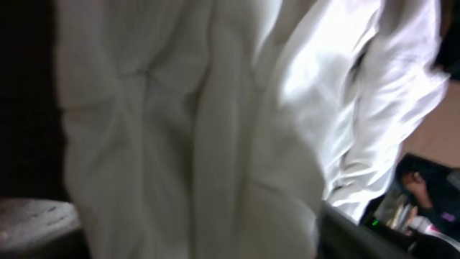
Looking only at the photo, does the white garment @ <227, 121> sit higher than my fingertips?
yes
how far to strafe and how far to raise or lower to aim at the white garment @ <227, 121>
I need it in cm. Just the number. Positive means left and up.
(0.0, 4.4)
